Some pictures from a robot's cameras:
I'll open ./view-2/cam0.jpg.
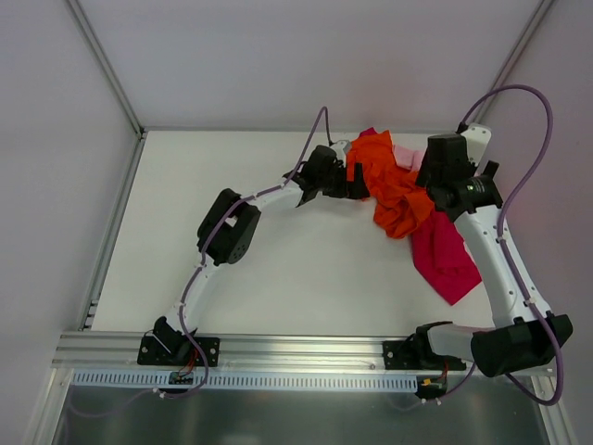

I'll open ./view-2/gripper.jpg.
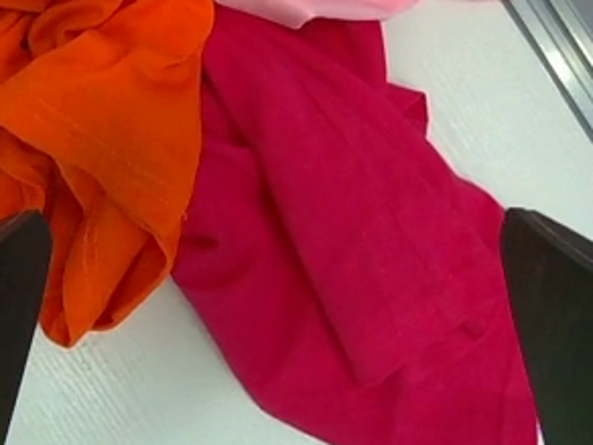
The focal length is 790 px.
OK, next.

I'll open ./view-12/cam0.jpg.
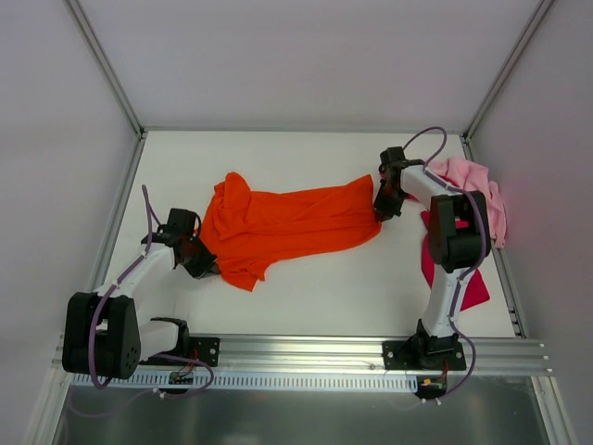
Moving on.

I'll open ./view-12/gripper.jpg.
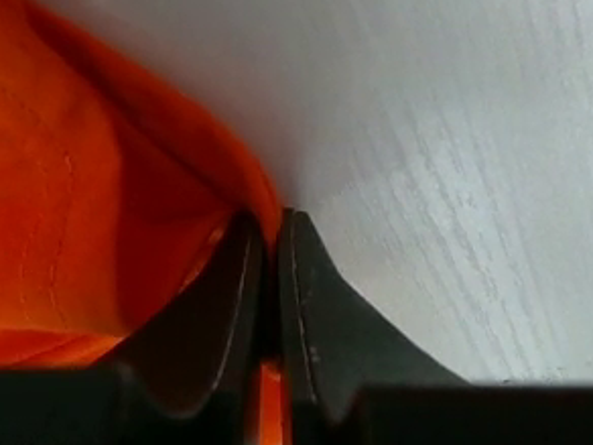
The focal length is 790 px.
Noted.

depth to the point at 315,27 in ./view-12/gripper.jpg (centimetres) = 12.5
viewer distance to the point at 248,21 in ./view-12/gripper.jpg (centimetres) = 12.4
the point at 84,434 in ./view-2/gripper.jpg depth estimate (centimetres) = 40.1
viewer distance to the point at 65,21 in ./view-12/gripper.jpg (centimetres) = 12.6
